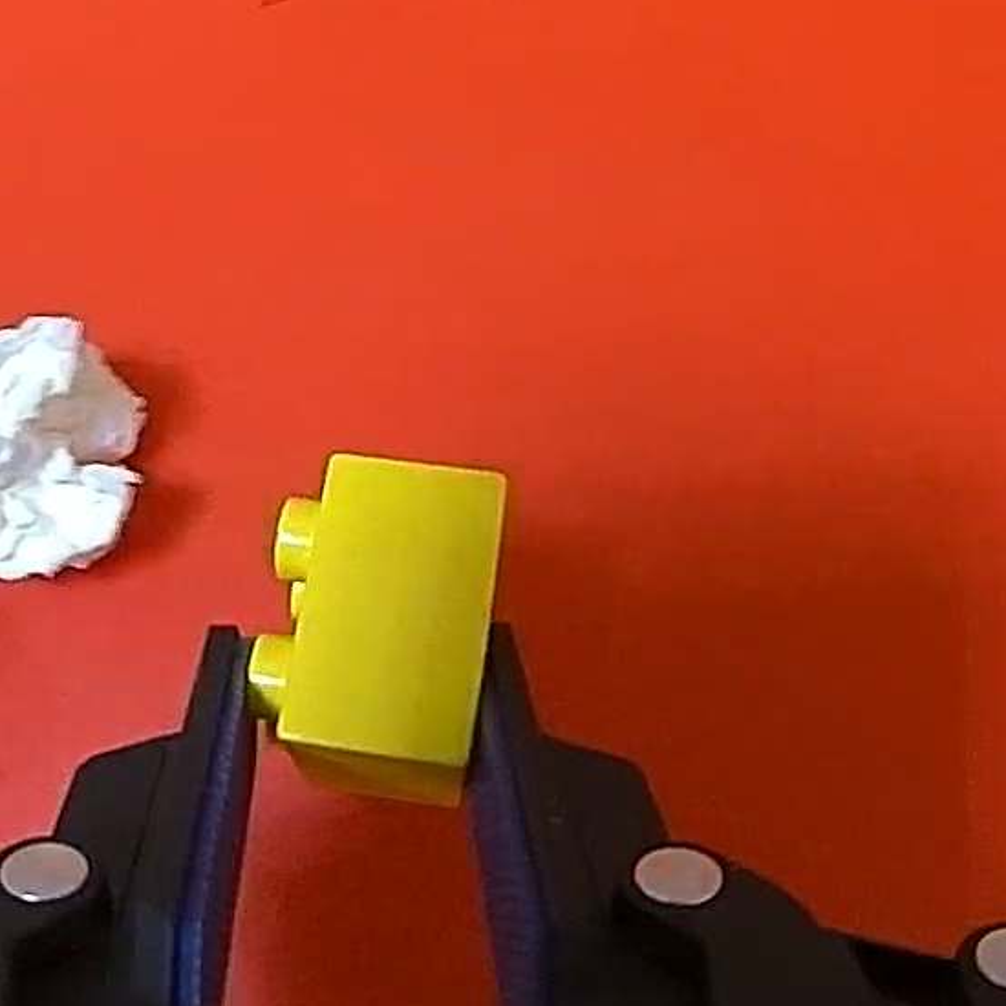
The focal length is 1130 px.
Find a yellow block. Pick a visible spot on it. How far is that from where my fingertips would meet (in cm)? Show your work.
Where the fingertips would meet: pixel (358, 696), depth: about 12.9 cm
Yellow block: pixel (385, 558), depth: about 11.4 cm
Ahead = object depth - fingertip depth = 11.4 - 12.9 = -1.5 cm
Right of the fingertips: about 0.3 cm
Down from the fingertips: about -1.9 cm
Distance = sqrt(ahead^2 + right^2 + down^2) = sqrt((-1.5)^2 + 0.3^2 + (-1.9)^2) = 2.4 cm
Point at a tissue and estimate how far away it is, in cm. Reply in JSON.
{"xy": [8, 427], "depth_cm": 16.0}
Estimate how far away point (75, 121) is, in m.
0.23
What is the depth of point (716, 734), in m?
0.16
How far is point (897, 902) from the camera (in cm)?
14.0
